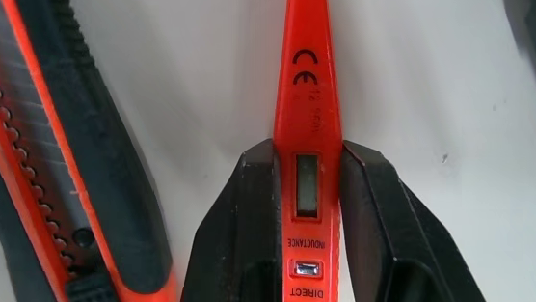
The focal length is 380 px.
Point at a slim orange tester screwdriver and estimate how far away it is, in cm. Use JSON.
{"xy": [307, 93], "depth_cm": 8.9}
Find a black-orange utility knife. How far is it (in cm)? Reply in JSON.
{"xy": [56, 143], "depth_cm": 9.0}
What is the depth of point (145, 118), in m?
0.097
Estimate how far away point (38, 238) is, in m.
0.092
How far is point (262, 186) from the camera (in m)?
0.076
